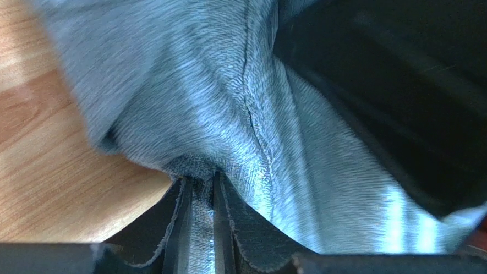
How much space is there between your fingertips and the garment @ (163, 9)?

2.8in

